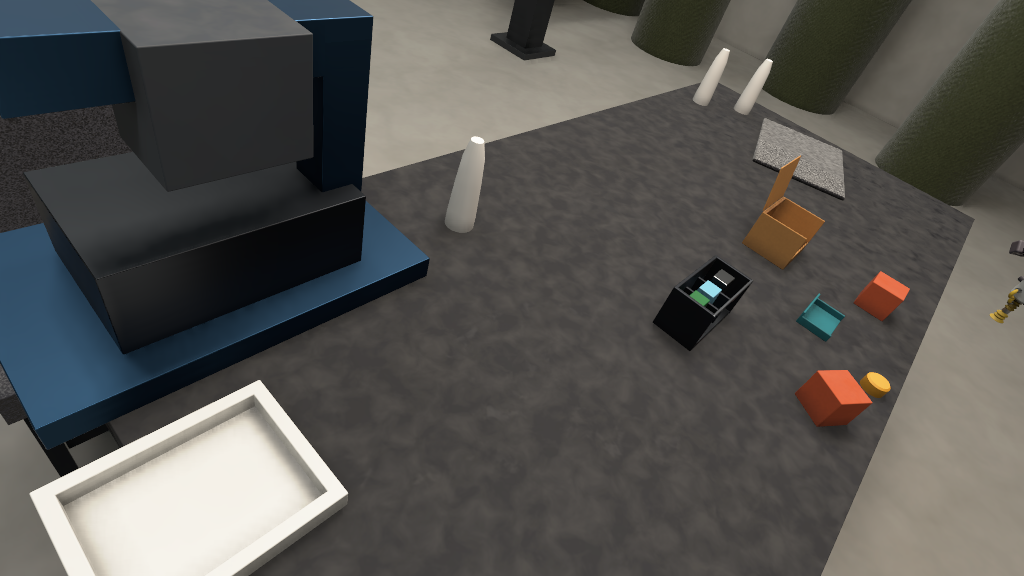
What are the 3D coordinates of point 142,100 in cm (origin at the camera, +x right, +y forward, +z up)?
(-41.1, 60.3, 20.8)

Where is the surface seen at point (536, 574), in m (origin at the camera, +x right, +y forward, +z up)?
(0.034, 0.744, -0.393)

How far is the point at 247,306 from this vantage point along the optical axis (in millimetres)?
888

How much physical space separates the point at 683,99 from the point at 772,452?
5.499ft

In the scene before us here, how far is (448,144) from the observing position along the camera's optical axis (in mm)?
3116

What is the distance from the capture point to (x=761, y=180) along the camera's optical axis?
1.86m

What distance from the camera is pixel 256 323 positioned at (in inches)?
34.20

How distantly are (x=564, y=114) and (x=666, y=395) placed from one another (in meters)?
3.11

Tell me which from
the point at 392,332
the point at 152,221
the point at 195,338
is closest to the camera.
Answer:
the point at 152,221

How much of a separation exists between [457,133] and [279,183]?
245.5 cm

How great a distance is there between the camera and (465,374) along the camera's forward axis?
960 mm

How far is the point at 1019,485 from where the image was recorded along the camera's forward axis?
2.25 meters

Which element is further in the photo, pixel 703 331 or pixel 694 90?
pixel 694 90

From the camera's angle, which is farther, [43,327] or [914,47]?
[914,47]

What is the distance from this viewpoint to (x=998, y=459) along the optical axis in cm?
233.4

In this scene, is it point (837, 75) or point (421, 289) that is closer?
point (421, 289)

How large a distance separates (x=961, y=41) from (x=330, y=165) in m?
6.40

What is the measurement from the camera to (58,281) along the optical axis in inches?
32.88

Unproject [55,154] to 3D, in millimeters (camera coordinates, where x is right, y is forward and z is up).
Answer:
(-1011, 1200, 296)

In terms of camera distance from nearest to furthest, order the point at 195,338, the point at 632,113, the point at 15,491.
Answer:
the point at 195,338, the point at 15,491, the point at 632,113

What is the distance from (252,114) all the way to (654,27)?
531.1 cm

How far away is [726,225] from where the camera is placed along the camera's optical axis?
1.58 m

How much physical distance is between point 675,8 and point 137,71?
17.562 feet
